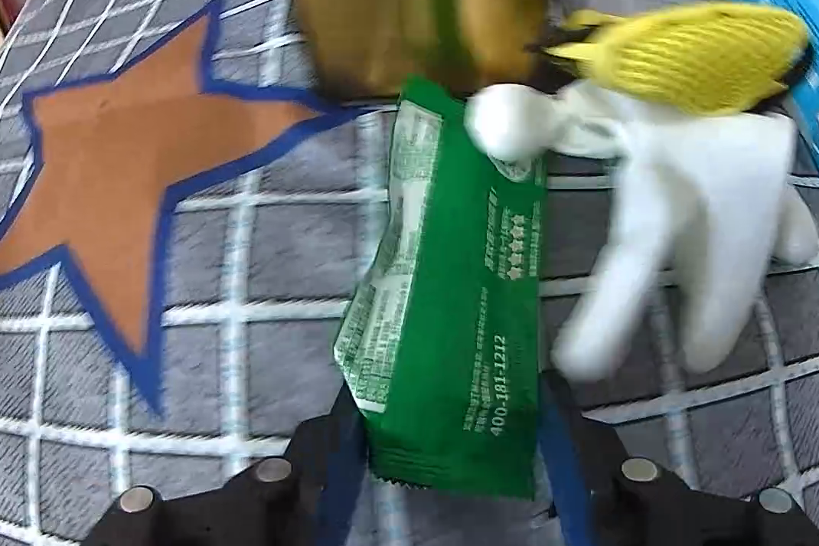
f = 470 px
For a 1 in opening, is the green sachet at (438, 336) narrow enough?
no

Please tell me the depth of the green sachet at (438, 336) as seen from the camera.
4.3 in

